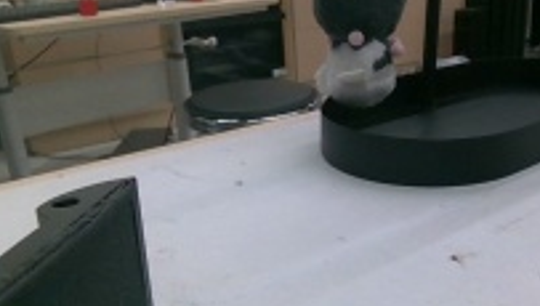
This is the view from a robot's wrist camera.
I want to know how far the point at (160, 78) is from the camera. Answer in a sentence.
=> From the viewpoint of this photo, the point at (160, 78) is 202.2 cm away.
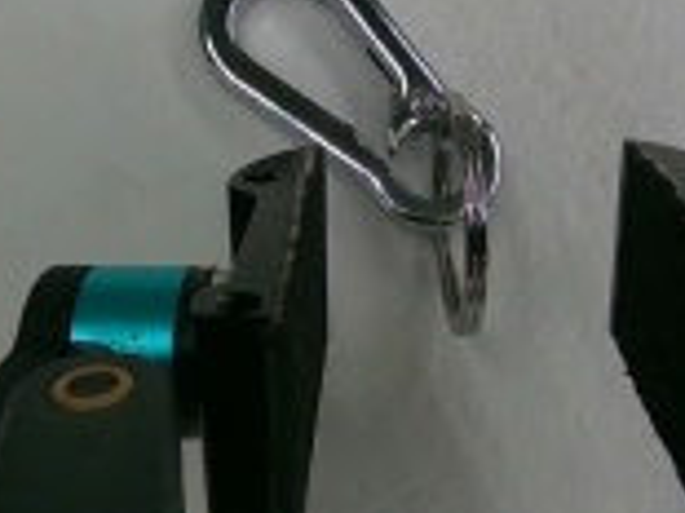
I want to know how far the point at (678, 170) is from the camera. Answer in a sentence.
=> From the viewpoint of this photo, the point at (678, 170) is 9.5 cm away.
